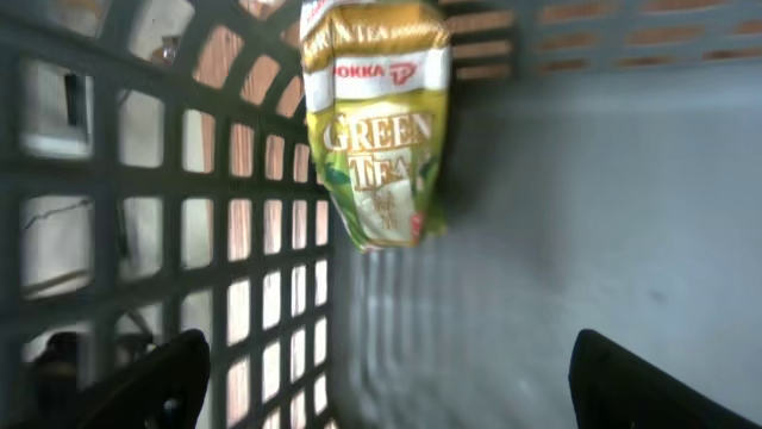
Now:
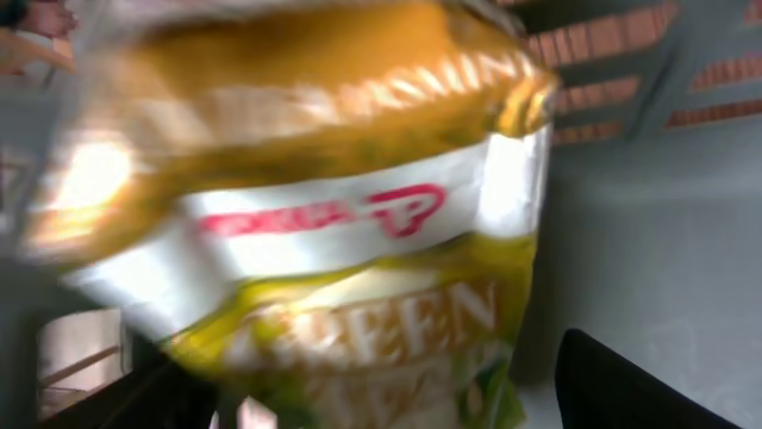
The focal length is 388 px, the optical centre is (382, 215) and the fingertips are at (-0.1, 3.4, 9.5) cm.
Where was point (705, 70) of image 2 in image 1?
[537, 41]
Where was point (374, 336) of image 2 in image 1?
[381, 134]
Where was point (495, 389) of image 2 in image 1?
[429, 181]
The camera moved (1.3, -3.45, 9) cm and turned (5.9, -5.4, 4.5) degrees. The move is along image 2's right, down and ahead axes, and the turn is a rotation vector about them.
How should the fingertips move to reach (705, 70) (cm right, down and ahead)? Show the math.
Same point in image 1: (537, 41)
Lens distortion: small
Without the rotation = (537, 41) rotated by (-5.9, 5.4, -4.5) degrees = (561, 68)
Shift in x = 561 − 705 = -144 px
Pixels from centre = 561 − 382 = 179 px
Depth = (focal length × move right − pixels from centre × move ahead) / shift = (388 × 1.3 − 179 × 9) / (-144) = (504.4 − 1611) / (-144) = -1106.6 / (-144) = 7.7 cm
Right of the camera = (x − centre x) × depth / focal length = (705 − 382) × 7.7 / 388 = 6.4 cm
Down from the camera = (y − centre y) × depth / focal length = (70 − 215) × 7.7 / 388 = -2.9 cm
From the fingertips = (right, down, depth) − fingertips = (6.4, -2.9, 7.7) − (-0.1, 3.4, 9.5) = (6.5, -6.3, -1.8) cm
If I closed now, would that point be between the fingertips? no
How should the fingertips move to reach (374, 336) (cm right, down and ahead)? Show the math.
Same point in image 1: (381, 134)
Lens distortion: small
Without the rotation = (381, 134) rotated by (-5.9, 5.4, -4.5) degrees = (413, 174)
Shift in y = 174 − 336 = -162 px
Pixels from centre = 174 − 215 = -41 px
Depth = (focal length × move down − pixels from centre × move ahead) / shift = (388 × (-3.45) − (-41) × 9) / (-162) = (-1338.6 − (-369)) / (-162) = -969.6 / (-162) = 6.0 cm
Right of the camera = (x − centre x) × depth / focal length = (374 − 382) × 6.0 / 388 = -0.1 cm
Down from the camera = (y − centre y) × depth / focal length = (336 − 215) × 6.0 / 388 = 1.9 cm
From the fingertips = (right, down, depth) − fingertips = (-0.1, 1.9, 6.0) − (-0.1, 3.4, 9.5) = (0.0, -1.5, -3.5) cm
If I closed now, would that point be between the fingertips? no
